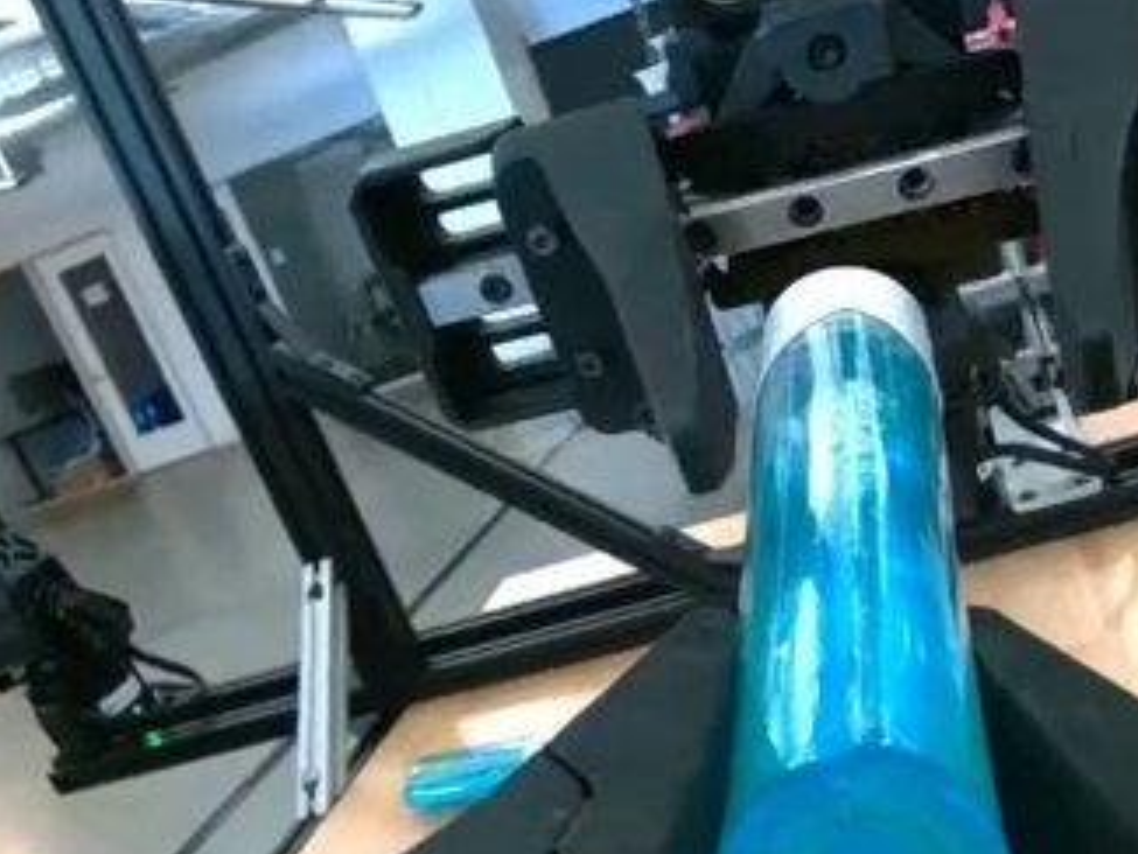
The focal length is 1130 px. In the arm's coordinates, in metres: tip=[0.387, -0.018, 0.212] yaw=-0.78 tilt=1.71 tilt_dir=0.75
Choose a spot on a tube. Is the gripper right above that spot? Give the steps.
Tube: pixel (866, 852)
Spot straight below the gripper: (834, 652)
Gap right in the image ≈ -0.001 m
Gap up in the image ≈ -0.036 m
Image right, in the arm's axes = (cos(yaw), sin(yaw)) = (cos(-0.78), sin(-0.78)) = (0.711, -0.703)
Image up, in the arm's axes = (-sin(yaw), cos(yaw)) = (0.703, 0.711)
Move = gap right × image right + gap up × image up = -0.001 × (0.711, -0.703) + (-0.036) × (0.703, 0.711) = (-0.026, -0.025) m
Goal = tip + move = (0.387, -0.018) + (-0.026, -0.025) = (0.361, -0.043) m
Distance to move = √((-0.026)² + (-0.025)²) = 0.036 m
Lined up (within 0.02 m)? 0.036 ≥ 0.02, so no
